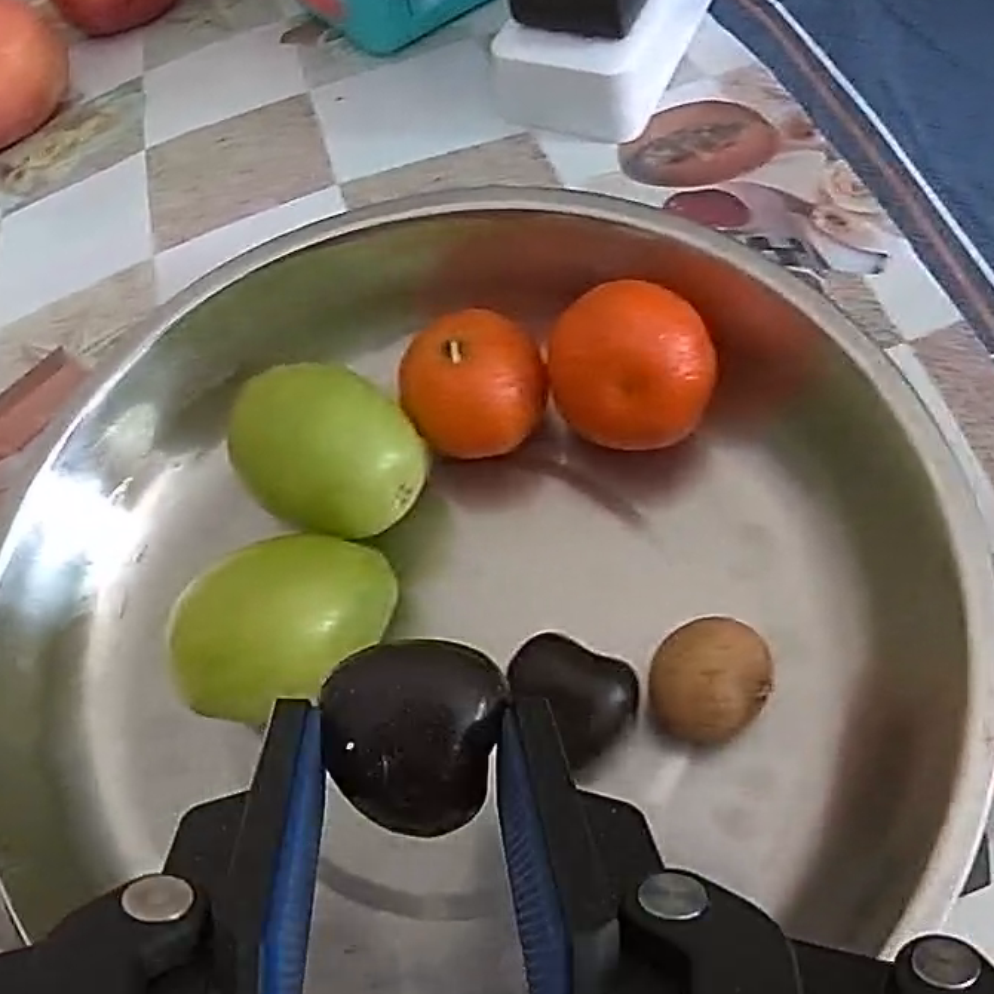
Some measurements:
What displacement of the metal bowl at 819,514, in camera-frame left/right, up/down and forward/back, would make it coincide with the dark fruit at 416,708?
Left by 3.7 inches, down by 0.9 inches, back by 3.0 inches.
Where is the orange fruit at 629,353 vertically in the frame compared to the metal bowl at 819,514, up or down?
Up.
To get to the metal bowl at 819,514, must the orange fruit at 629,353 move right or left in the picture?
Right.
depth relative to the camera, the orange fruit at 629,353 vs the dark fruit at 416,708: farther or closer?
Farther.
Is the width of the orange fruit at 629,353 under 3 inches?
Yep.
